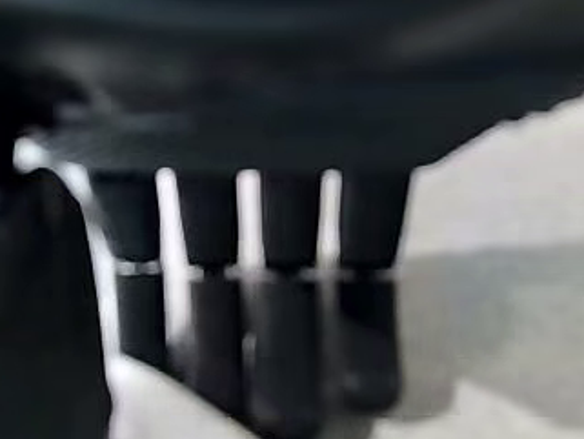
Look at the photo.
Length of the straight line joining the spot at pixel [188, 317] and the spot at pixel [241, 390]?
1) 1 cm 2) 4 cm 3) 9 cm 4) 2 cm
4)
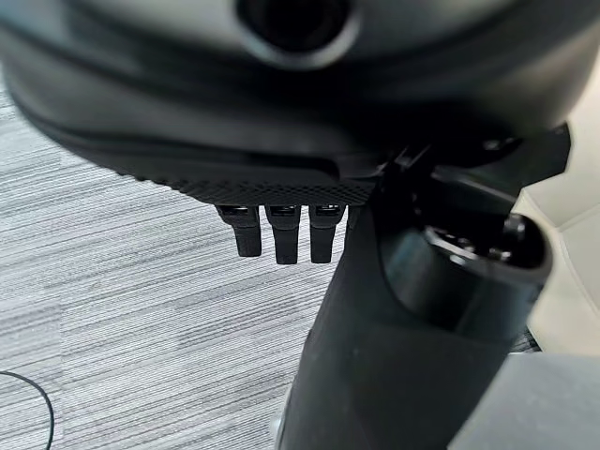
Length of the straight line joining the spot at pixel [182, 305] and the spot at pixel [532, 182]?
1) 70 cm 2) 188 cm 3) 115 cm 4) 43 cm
1)
